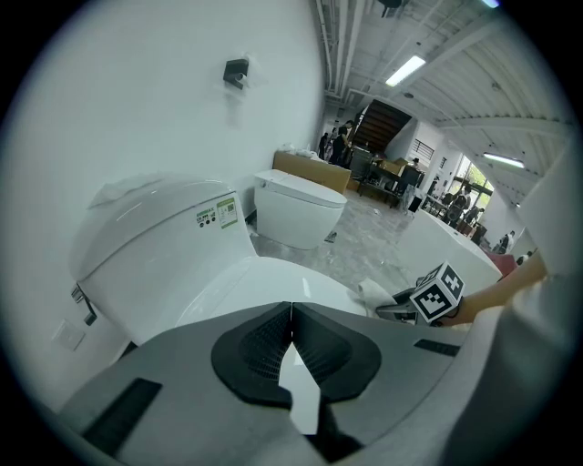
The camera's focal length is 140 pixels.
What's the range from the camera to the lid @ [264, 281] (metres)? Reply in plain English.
I'd say 0.311 meters.
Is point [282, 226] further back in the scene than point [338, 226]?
no
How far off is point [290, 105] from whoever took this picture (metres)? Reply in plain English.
About 1.202 meters.
